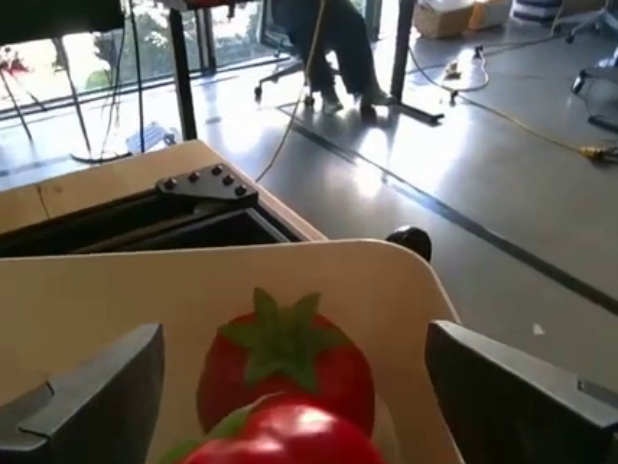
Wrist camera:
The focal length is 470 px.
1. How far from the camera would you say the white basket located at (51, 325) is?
about 19.6 cm
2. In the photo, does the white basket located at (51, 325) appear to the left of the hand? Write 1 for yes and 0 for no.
1
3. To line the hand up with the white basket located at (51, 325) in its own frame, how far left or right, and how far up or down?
left 9.8 cm; down 3.8 cm
